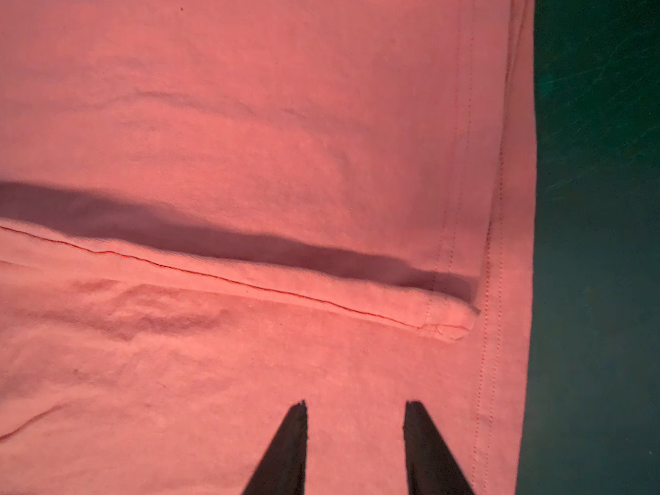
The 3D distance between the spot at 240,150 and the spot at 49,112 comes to 0.117 metres.
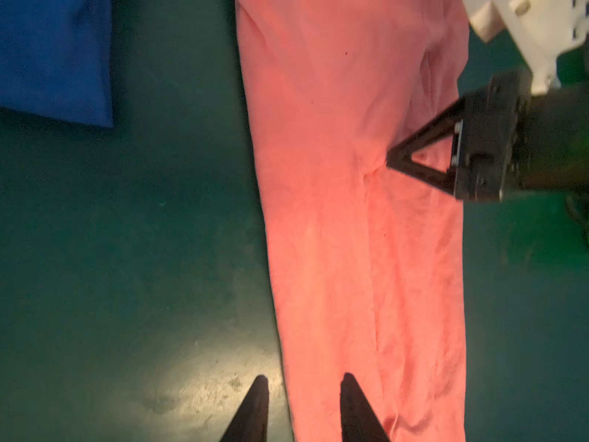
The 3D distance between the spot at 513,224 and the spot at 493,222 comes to 0.039 metres.
